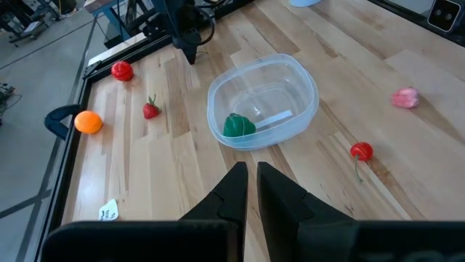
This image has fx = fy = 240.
Suppose the strawberry at pixel [152, 111] was the goal and the gripper had been traveling to the left as the camera sees it. Has it overshot or stopped short? Stopped short.
If a depth image from this camera shows near things brighter, would the red tomato at pixel [362, 149] appear darker than the strawberry at pixel [152, 111]? No.
With a depth crop keeping only points farther than some threshold, which of the strawberry at pixel [152, 111] or the red tomato at pixel [362, 149] could be kept while the other is removed? The strawberry.
If the red tomato at pixel [362, 149] and the strawberry at pixel [152, 111] were swept leftward together in the camera's view, which of the red tomato at pixel [362, 149] or the strawberry at pixel [152, 111] would be at the back, liable to be bumped from behind? The red tomato.
Would a small pan to the left move the red tomato at pixel [362, 149] closer to the edge of the picture? Yes.
